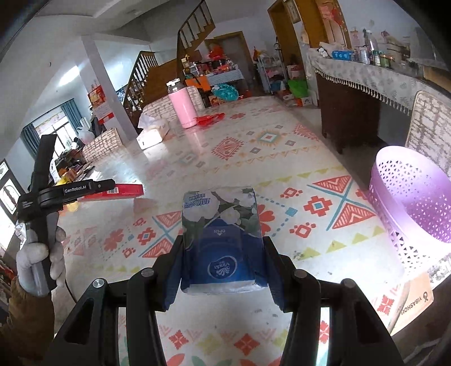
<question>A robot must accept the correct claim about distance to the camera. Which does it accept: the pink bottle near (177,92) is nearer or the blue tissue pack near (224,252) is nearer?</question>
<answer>the blue tissue pack is nearer</answer>
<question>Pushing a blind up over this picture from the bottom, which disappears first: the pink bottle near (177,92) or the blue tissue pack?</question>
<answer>the blue tissue pack</answer>
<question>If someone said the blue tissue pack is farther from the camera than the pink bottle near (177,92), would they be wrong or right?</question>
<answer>wrong</answer>
